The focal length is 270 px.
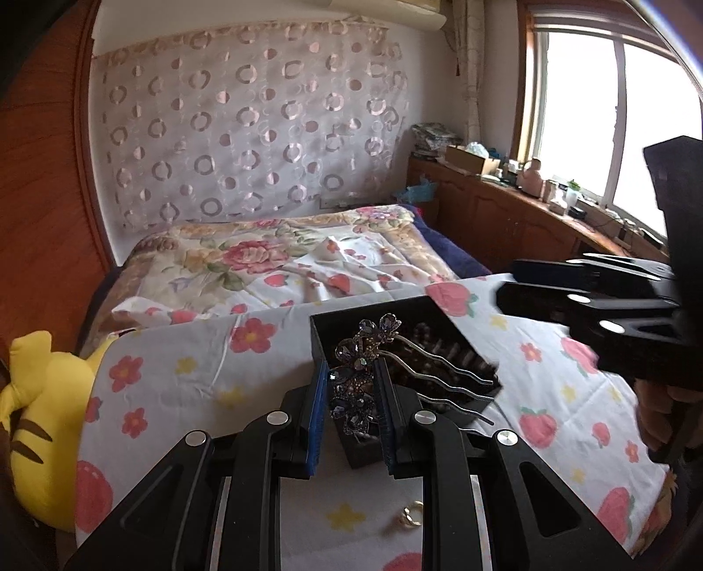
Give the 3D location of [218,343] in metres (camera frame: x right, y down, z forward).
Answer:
(-0.151, 0.051, 0.278)

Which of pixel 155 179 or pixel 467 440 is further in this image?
pixel 155 179

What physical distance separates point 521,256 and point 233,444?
1.579 metres

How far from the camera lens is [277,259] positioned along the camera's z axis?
37.77 inches

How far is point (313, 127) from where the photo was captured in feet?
5.336

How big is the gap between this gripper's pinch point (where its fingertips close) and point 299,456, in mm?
66

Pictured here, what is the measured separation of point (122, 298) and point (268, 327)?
28.81 inches

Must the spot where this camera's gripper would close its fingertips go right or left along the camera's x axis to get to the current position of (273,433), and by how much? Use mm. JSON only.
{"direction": "left", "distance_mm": 23}

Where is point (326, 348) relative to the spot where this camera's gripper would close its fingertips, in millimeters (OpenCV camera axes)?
(-23, 10, 116)

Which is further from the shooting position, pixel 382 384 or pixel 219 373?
pixel 219 373

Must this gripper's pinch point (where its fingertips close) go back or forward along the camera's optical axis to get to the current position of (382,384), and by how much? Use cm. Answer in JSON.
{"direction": "back", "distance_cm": 2.9}

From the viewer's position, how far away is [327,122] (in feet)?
5.348

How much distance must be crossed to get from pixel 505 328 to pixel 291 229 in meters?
1.035

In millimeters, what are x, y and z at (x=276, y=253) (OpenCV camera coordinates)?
(-283, -173, 995)

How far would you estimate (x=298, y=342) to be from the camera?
0.951 feet

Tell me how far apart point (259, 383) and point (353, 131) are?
77.99 inches

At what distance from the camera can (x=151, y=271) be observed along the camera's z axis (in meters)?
0.789

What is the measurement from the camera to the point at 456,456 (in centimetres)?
6.0

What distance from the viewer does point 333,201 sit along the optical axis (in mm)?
2023

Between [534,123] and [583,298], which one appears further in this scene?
[534,123]

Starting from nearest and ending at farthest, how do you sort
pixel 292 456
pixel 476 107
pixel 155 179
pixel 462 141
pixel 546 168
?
pixel 292 456, pixel 546 168, pixel 155 179, pixel 476 107, pixel 462 141

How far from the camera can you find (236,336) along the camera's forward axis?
0.290 meters

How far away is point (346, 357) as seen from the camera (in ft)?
0.451

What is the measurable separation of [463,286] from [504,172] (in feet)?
5.362

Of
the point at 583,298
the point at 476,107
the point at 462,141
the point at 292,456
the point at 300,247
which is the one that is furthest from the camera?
the point at 462,141

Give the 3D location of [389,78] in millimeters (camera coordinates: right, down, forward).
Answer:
(290, -1664, 1522)

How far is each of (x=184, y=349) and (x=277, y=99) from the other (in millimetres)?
1837
